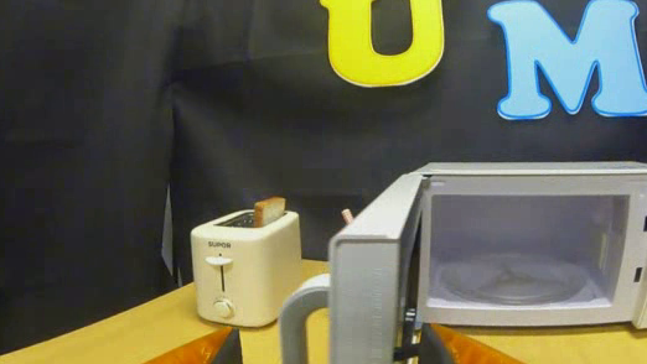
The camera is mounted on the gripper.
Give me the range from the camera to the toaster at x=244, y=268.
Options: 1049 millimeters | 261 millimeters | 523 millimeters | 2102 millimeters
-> 523 millimeters
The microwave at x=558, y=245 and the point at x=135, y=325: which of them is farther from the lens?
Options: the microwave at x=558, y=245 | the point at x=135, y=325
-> the microwave at x=558, y=245
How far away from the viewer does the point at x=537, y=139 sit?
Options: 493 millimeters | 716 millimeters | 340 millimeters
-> 716 millimeters
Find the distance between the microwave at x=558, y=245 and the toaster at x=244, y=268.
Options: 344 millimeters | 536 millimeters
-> 536 millimeters
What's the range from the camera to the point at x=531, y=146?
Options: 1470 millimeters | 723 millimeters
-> 723 millimeters
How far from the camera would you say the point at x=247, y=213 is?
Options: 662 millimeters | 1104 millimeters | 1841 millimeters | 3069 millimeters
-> 662 millimeters
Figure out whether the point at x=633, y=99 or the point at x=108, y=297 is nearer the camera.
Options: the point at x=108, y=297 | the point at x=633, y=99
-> the point at x=633, y=99
